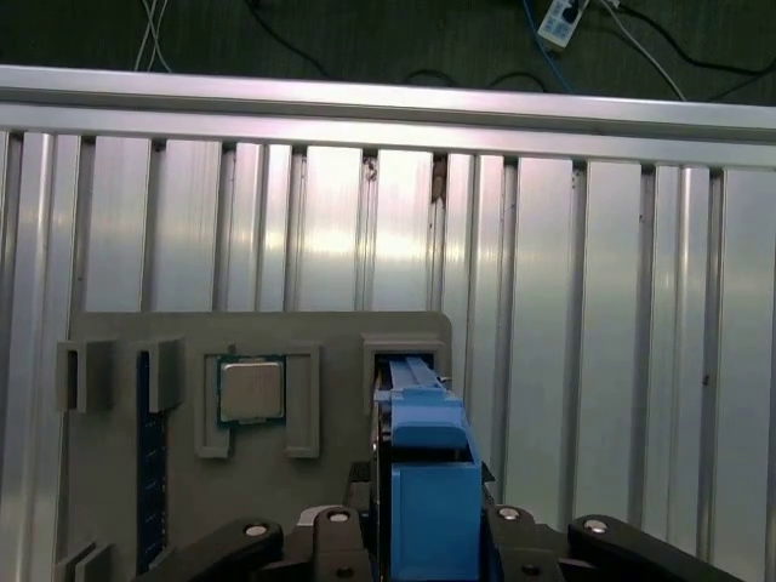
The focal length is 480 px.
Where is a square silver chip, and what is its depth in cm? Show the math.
Position in the image: (252, 391)
Edge pixels: (221, 391), (284, 391)
Span in the image = 284 - 221 = 63 px
Actual span: about 3.2 cm
Depth = focal length * actual span / span in the image = 480 * 3.2 / 63 = 24.4 cm
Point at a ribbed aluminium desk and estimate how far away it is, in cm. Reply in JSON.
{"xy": [606, 304], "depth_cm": 27.4}
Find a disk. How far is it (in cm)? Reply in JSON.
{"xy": [424, 452], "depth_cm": 11.7}
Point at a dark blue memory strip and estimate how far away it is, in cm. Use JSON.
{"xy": [152, 486], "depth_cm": 24.7}
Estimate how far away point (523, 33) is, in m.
1.132
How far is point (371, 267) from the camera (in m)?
0.274
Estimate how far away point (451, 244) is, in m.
0.274
